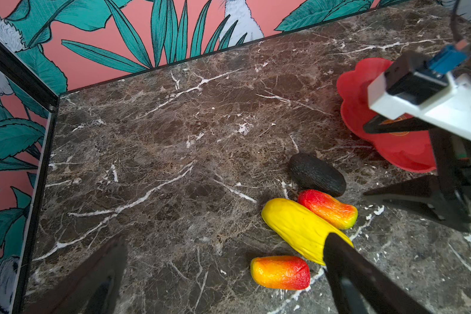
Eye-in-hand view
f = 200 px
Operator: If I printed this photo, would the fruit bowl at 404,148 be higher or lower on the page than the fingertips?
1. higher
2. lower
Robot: 1
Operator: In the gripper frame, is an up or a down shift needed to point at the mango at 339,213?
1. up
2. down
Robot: 2
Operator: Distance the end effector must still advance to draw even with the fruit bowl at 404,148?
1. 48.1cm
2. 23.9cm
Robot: 2
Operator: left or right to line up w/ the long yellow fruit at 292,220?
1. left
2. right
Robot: 2
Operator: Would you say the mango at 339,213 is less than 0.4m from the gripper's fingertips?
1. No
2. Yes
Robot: 2
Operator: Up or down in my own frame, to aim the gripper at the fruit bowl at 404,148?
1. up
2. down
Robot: 2
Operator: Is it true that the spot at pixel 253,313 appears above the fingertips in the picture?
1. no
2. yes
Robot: 1
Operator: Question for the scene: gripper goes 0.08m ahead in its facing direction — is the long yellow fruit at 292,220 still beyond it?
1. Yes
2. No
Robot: 1
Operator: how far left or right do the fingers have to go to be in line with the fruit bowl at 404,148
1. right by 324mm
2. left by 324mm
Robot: 1
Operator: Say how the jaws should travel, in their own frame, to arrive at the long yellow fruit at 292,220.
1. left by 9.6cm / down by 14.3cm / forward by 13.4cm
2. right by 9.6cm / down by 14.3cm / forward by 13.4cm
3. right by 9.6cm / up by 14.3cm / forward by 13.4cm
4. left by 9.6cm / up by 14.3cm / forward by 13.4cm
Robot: 2
